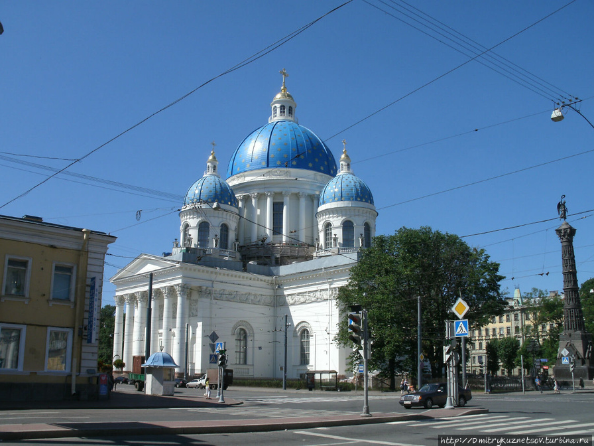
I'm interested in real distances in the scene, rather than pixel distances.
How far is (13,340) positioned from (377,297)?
26096 millimetres

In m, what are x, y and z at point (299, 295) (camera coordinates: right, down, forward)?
(0.24, 7.37, 61.47)

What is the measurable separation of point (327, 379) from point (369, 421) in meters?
36.6

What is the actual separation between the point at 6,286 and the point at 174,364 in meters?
10.5

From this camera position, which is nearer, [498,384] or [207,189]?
[498,384]

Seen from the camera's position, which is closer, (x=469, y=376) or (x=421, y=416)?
(x=421, y=416)

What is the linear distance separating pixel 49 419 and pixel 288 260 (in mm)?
49718

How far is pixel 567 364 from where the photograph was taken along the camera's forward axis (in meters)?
53.3

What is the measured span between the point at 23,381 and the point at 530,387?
42500 mm

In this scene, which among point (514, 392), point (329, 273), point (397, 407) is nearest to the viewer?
point (397, 407)

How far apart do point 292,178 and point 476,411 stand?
49.4 meters

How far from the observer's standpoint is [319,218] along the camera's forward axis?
6463 centimetres

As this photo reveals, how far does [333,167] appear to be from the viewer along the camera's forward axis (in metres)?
73.9

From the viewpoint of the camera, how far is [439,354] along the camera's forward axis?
46.1 m

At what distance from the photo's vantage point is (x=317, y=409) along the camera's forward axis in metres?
24.6

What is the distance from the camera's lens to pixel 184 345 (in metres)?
56.2

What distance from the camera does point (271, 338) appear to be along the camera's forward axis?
63.1 metres

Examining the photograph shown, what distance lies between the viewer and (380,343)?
45.6 m

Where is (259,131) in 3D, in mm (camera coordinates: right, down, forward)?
(-4538, -11048, 73310)

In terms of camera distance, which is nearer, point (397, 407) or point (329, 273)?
point (397, 407)

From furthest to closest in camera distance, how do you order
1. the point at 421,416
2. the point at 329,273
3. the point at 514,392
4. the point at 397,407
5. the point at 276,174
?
the point at 276,174 > the point at 329,273 > the point at 514,392 > the point at 397,407 > the point at 421,416

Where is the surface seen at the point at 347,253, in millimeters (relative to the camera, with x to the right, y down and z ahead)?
(4985, 3002, 60253)

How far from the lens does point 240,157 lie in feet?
239
